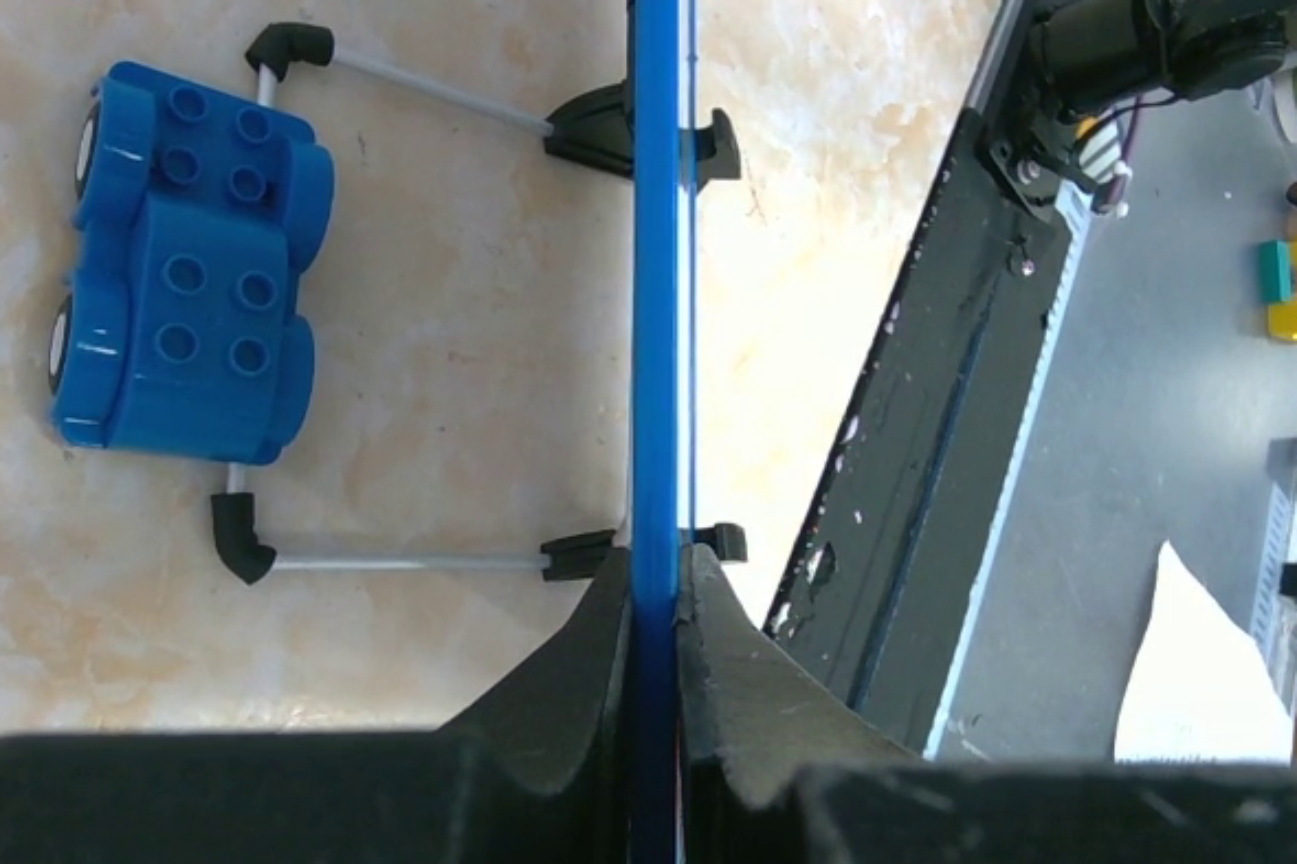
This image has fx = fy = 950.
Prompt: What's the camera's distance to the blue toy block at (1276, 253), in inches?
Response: ~30.9 inches

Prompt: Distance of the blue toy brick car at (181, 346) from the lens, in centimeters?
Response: ~21.7 centimeters

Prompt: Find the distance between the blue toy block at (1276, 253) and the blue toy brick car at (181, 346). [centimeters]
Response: ~85.4 centimeters

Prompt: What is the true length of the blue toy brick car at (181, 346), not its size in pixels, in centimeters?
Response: ~9.2 centimeters

